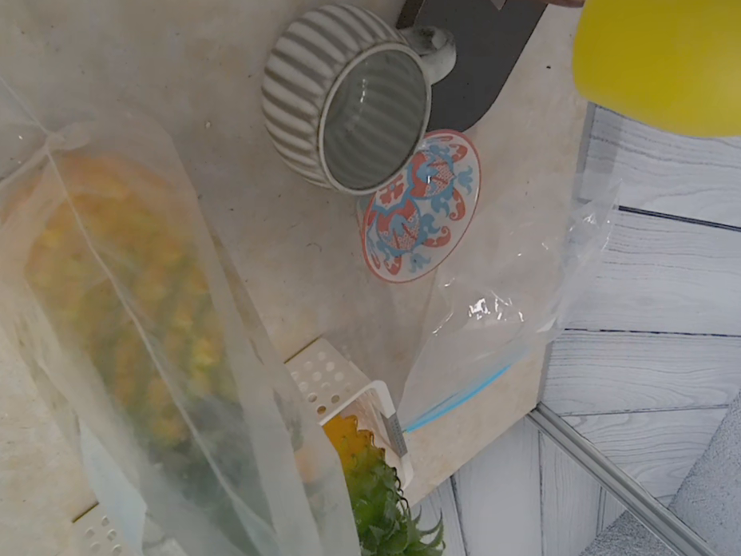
the striped mug at column 353, row 71 width (real): 10.6 cm
the striped mug at column 353, row 71 distance from lens: 32.4 cm
